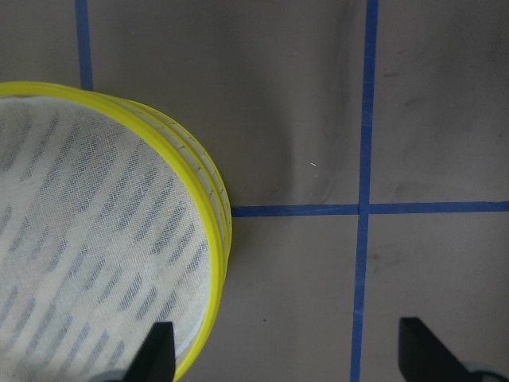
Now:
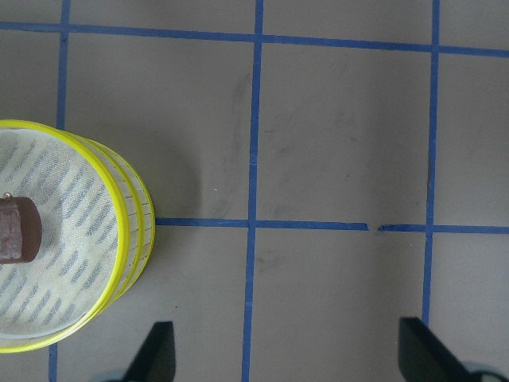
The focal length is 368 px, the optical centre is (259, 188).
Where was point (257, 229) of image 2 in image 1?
[371, 216]
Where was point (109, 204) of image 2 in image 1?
[182, 206]
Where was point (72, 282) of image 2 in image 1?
[138, 319]
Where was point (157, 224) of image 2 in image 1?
[234, 215]
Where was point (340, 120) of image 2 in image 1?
[496, 53]
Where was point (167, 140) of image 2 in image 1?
[242, 96]
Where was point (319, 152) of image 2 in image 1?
[462, 103]
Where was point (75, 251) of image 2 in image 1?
[138, 278]
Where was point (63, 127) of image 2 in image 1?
[91, 86]
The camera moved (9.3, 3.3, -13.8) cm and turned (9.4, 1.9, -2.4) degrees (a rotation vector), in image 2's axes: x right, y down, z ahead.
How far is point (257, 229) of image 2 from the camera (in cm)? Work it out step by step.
In image 1: (371, 216)
Lens distortion: small
With the camera's turn undone = (371, 216) rotated by (-9.4, -1.9, 2.4) degrees = (358, 282)
Parallax in x = 358 - 257 = 101 px
Pixels from centre = 358 - 259 = 99 px
Depth = (focal length × move right - pixels from centre × move ahead) / parallax = (368 × 9.3 - 99 × (-13.8)) / 101 = (3422.4 - (-1366.2)) / 101 = 4788.6 / 101 = 47.4 cm
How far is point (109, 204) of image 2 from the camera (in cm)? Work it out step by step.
In image 1: (182, 206)
Lens distortion: small
With the camera's turn undone = (182, 206) rotated by (-9.4, -1.9, 2.4) degrees = (165, 264)
Parallax in y = 264 - 204 = 60 px
Pixels from centre = 264 - 188 = 76 px
Depth = (focal length × move down - pixels from centre × move ahead) / parallax = (368 × 3.3 - 76 × (-13.8)) / 60 = (1214.4 - (-1048.8)) / 60 = 2263.2 / 60 = 37.7 cm
